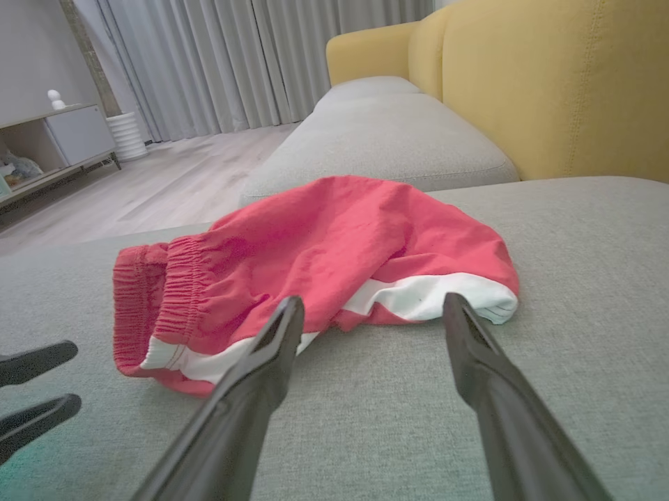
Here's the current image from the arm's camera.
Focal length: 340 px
pixel (51,435) camera depth: 8 inches
pixel (58,134) camera depth: 94 inches
pixel (293,288) camera depth: 9 inches
pixel (194,255) camera depth: 8 inches
pixel (633,142) camera depth: 19 inches
